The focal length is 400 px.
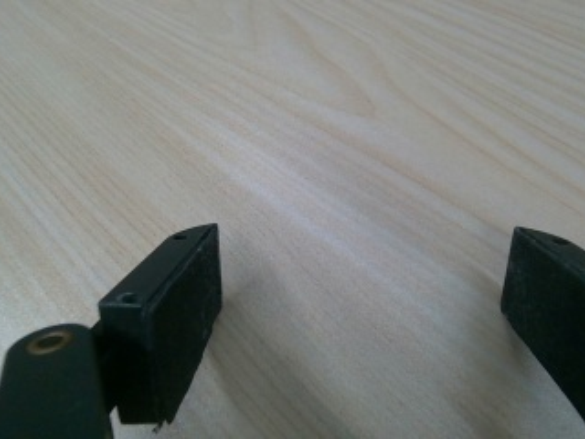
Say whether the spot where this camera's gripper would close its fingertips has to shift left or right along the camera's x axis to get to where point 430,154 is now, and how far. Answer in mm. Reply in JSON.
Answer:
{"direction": "right", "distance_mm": 28}

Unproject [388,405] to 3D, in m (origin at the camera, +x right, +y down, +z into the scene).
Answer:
(0.023, 0.044, 0.093)

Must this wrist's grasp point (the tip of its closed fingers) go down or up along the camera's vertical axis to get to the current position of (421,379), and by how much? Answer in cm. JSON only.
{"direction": "down", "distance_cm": 3.3}

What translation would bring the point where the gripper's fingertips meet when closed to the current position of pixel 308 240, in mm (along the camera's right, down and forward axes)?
(-13, 0, 4)

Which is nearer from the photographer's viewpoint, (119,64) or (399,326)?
(399,326)

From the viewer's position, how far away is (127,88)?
15.3cm

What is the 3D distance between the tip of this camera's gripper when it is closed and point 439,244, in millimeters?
25

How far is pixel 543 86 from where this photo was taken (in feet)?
0.46

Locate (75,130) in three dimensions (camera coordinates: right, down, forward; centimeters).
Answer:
(-7.5, -3.1, 14.4)

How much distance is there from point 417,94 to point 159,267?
4.46 inches

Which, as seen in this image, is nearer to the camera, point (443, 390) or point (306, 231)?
point (443, 390)

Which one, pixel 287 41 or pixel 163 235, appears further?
pixel 287 41

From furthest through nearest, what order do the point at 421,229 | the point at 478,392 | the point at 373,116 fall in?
1. the point at 373,116
2. the point at 421,229
3. the point at 478,392

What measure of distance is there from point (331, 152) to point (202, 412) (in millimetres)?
84

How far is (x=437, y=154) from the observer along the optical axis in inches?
5.01

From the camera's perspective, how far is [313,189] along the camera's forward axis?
12.4cm

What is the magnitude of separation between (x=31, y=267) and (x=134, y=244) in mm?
29

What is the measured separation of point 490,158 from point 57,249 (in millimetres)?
136

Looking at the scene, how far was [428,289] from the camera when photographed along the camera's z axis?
0.347 ft

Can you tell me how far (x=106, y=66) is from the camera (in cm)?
16.0

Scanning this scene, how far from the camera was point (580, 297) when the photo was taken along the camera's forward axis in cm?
6.4

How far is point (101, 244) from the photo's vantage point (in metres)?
0.12

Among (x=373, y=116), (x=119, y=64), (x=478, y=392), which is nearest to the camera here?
(x=478, y=392)

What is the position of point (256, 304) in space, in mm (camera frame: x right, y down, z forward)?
(-9, 23, 108)

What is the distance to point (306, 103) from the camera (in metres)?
0.14

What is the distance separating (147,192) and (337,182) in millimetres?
60
